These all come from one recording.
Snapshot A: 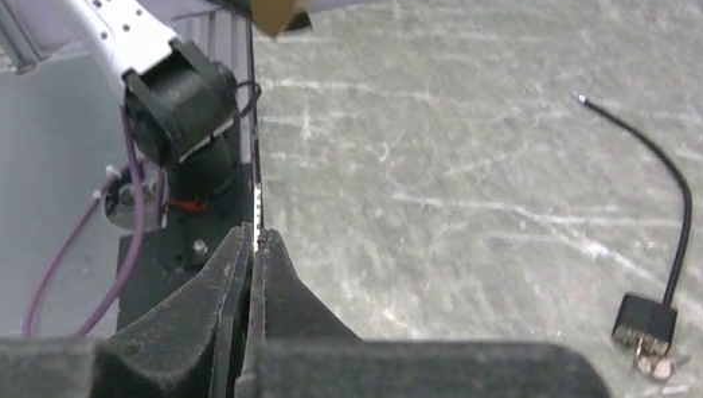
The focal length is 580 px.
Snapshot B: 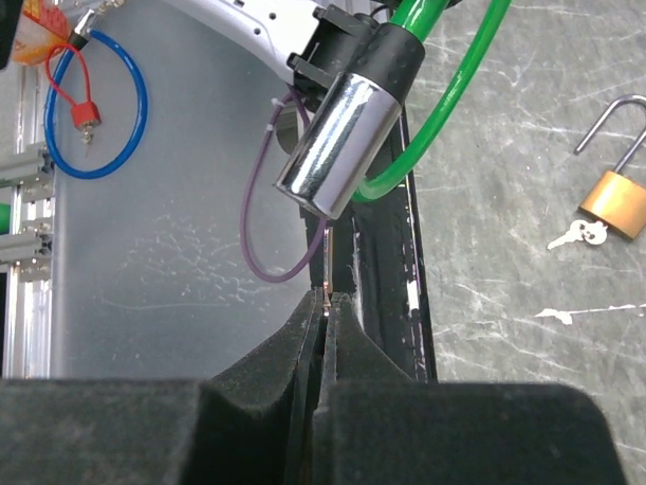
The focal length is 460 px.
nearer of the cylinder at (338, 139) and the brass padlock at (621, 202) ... the cylinder
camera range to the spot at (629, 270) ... 16.4 inches
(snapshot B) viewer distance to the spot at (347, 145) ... 5.0 inches
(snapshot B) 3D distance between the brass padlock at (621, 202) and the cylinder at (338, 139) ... 15.6 inches
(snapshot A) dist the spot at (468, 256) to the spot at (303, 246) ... 5.4 inches
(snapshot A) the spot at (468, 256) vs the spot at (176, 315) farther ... the spot at (468, 256)
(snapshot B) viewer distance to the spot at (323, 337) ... 4.0 inches
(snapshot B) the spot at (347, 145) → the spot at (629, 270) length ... 16.0 inches
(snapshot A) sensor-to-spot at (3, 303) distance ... 19.3 inches
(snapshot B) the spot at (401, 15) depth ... 5.2 inches
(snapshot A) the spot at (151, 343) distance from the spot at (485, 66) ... 23.7 inches
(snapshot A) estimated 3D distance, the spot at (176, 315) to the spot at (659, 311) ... 16.5 inches
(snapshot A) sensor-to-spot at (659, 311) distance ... 16.9 inches
